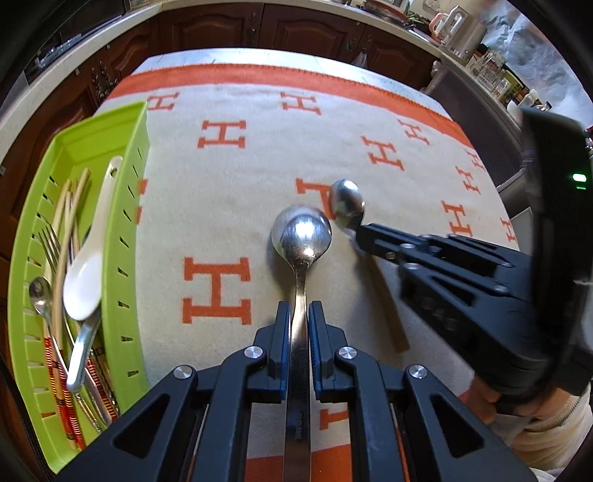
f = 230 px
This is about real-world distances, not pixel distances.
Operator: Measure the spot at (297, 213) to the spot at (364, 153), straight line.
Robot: 5.1 in.
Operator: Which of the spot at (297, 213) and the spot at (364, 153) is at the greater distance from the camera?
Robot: The spot at (364, 153).
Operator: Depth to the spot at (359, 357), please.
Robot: 3.0 in.
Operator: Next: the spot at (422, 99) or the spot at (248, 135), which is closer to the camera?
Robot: The spot at (248, 135).
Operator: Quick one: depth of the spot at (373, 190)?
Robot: 8.1 in.
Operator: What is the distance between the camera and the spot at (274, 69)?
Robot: 10.5 in.
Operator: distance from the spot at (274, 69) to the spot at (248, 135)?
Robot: 7.0 in.
